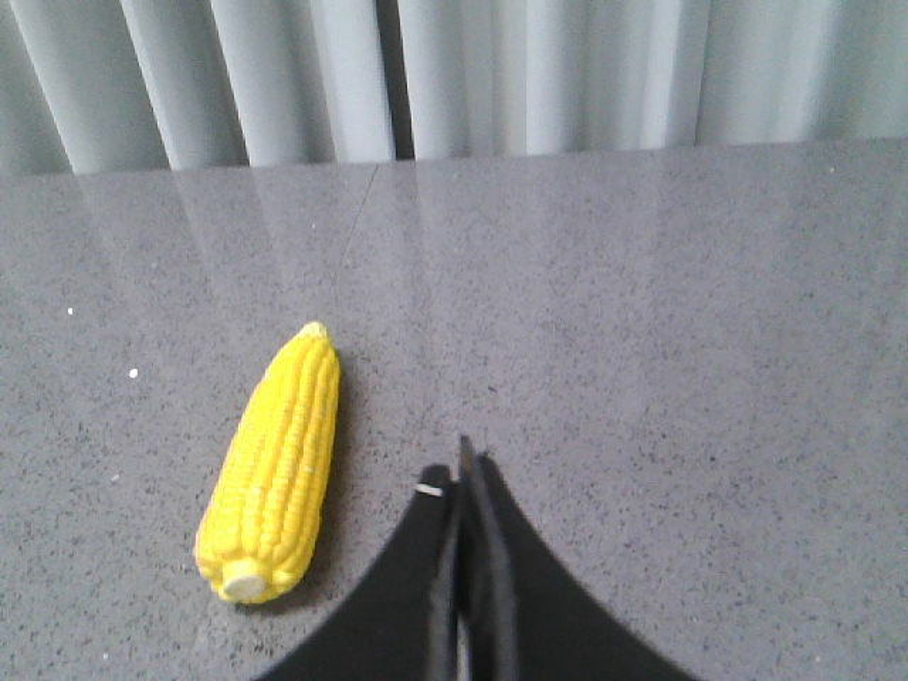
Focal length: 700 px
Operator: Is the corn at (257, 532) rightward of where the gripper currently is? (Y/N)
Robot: N.
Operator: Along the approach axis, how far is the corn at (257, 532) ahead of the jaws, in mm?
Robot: 143
